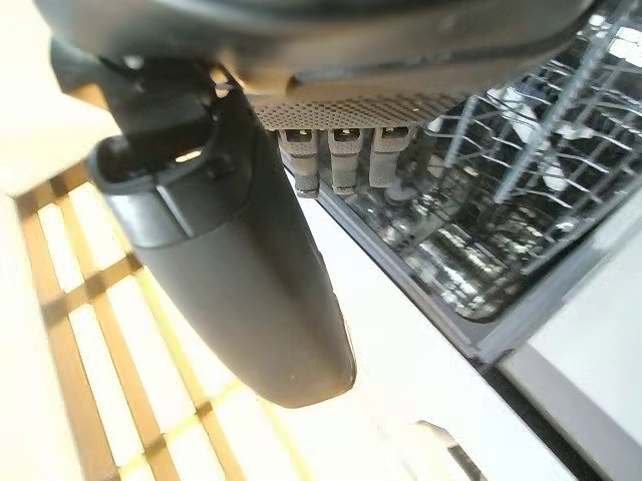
The point at (330,378) and the point at (370,157) differ in depth, and the closer of them is the point at (330,378).
In this image, the depth of the point at (452,101) is roughly 68 millimetres.
The estimated distance from the point at (76,57) to the point at (452,101) is 69 millimetres.
From where the picture was taken, the point at (529,64) is about 51 millimetres away.
The distance from the camera to the point at (341,106) comes out to 78 millimetres.
The point at (370,157) and the point at (330,378) are 114 millimetres apart.
The depth at the point at (488,390) is 280 millimetres.
